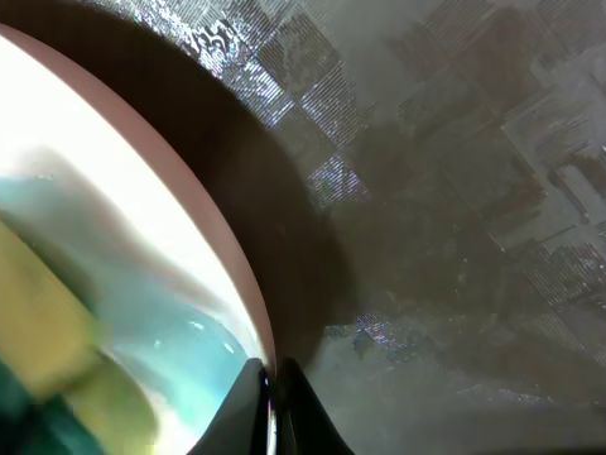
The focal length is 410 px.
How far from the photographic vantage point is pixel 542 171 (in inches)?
2.81

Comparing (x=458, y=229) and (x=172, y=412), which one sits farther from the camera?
(x=172, y=412)

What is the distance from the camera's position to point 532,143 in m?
0.07

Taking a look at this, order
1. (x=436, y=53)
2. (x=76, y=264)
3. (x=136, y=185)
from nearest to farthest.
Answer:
(x=436, y=53), (x=136, y=185), (x=76, y=264)

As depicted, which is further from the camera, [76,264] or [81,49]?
[76,264]

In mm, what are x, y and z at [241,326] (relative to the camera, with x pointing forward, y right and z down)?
(100, -15, 24)

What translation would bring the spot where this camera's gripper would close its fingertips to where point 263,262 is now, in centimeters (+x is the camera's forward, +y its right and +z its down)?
(0.5, -0.2, -2.6)

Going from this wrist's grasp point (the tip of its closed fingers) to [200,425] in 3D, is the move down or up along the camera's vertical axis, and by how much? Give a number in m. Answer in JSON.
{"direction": "down", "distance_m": 0.027}

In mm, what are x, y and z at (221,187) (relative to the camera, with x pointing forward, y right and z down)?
(93, -19, -9)

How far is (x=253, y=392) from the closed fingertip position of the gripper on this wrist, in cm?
2.2

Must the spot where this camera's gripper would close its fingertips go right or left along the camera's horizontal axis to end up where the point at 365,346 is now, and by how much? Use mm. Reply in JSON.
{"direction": "right", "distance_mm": 23}

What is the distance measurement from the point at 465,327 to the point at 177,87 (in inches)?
3.14

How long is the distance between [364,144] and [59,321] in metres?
0.10

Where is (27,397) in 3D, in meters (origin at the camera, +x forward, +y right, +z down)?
(0.115, -0.082, 0.050)

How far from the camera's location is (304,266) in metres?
0.10

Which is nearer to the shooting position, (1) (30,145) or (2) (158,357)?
(1) (30,145)

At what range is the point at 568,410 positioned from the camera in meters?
0.09

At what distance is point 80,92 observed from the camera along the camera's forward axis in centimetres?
8.5

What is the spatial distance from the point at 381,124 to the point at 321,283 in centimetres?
3.9

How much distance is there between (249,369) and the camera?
3.24 inches

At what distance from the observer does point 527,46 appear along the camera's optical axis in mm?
64

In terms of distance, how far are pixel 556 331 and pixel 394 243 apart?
35 millimetres

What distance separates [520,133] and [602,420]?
0.213 ft

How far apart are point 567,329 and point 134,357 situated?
11.1 centimetres

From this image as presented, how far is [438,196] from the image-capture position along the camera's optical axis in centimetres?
7.9

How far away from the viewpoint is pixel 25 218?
110 mm

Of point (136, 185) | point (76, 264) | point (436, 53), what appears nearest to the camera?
point (436, 53)
